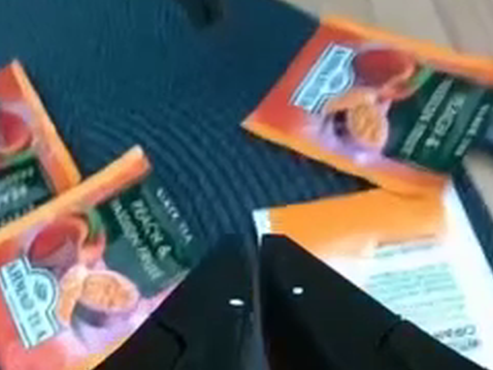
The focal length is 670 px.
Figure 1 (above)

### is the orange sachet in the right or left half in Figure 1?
right

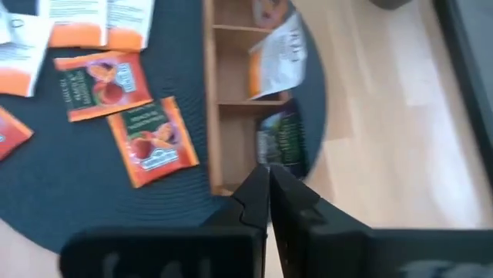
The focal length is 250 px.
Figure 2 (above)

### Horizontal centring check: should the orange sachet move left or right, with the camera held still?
right

